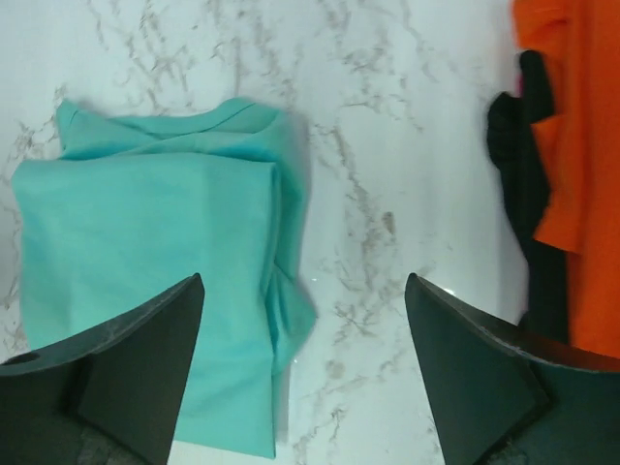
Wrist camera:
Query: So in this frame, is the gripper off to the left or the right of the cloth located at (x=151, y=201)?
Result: right
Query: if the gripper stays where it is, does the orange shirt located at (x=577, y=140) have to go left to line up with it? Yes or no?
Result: yes
